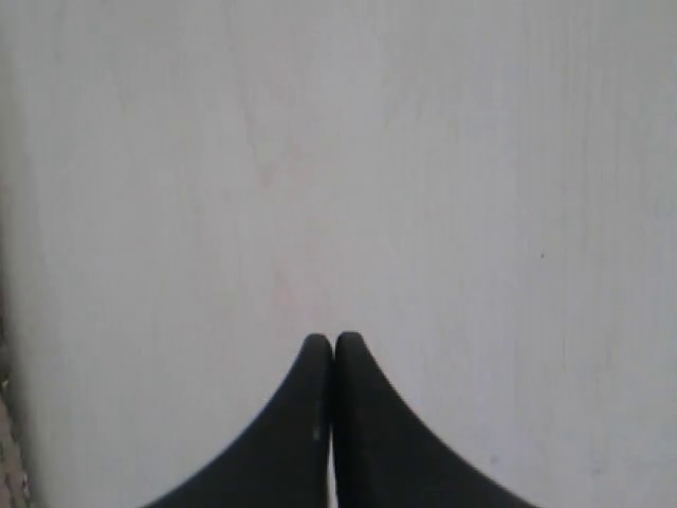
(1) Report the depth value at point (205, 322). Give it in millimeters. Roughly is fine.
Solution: Roughly 250 millimetres.
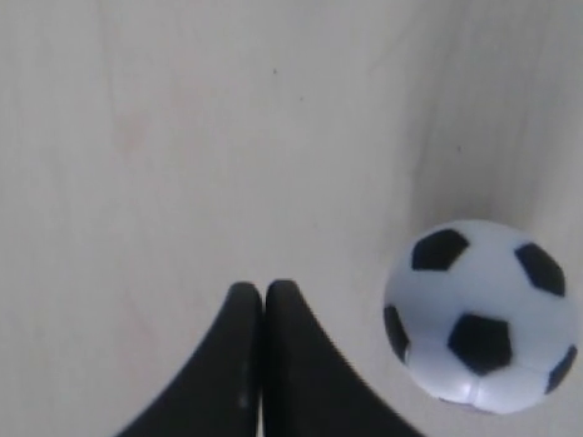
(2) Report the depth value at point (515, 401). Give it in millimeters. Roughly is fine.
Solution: Roughly 111 millimetres.
